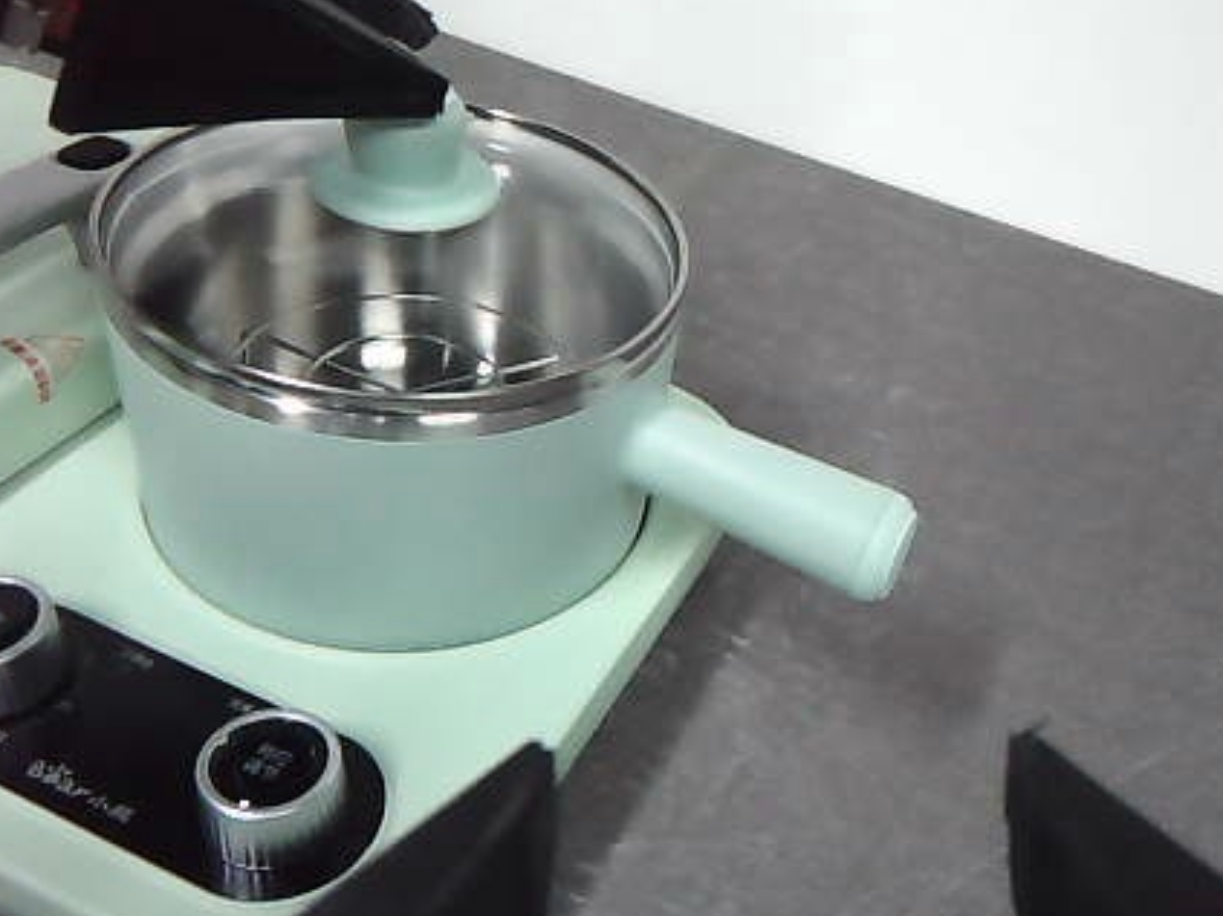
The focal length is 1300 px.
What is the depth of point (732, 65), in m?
0.77
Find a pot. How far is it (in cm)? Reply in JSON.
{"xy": [403, 437], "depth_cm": 31.9}
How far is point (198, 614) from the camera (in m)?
0.36
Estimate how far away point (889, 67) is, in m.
0.74
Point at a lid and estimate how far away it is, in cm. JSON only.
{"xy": [307, 316], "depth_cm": 39.8}
